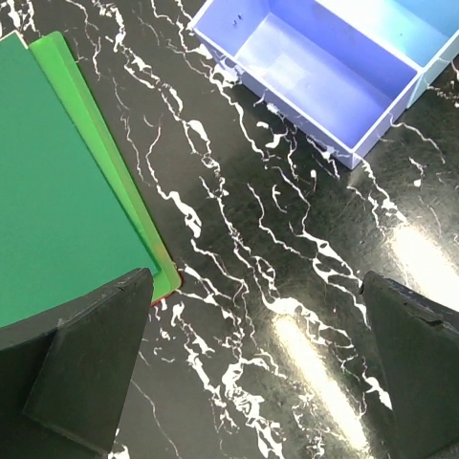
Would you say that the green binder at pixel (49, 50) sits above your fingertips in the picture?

yes

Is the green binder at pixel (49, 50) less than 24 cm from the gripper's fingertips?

no

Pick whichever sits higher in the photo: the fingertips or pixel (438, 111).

pixel (438, 111)

